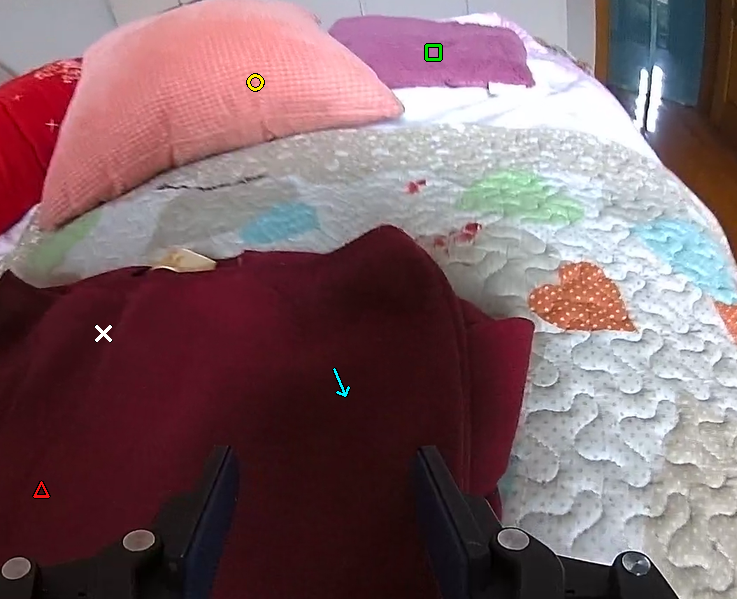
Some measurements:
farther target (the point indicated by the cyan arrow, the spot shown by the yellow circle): The spot shown by the yellow circle.
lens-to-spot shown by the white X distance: 21.3 centimeters.
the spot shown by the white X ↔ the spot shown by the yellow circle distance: 29.8 centimeters.
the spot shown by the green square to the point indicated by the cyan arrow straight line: 60.2 centimeters.
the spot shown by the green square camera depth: 57.9 centimeters.
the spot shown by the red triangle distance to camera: 13.8 centimeters.
